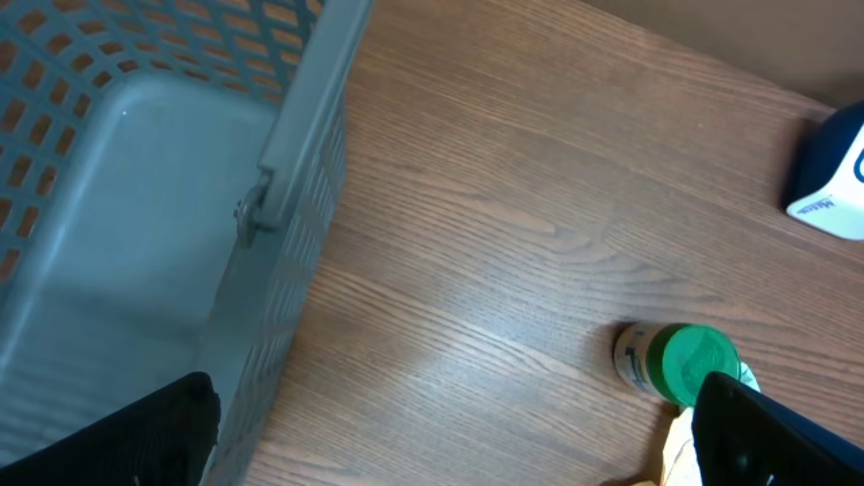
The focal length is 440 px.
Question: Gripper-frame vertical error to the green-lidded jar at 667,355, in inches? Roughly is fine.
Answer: Down: 5 in

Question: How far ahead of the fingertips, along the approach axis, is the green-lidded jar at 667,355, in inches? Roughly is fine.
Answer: About 6 in

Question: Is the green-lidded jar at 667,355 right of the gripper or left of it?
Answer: Right

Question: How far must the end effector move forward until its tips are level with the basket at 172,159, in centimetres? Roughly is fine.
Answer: About 34 cm

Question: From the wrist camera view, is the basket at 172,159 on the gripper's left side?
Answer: Yep

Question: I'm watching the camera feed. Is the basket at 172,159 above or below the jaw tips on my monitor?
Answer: Above

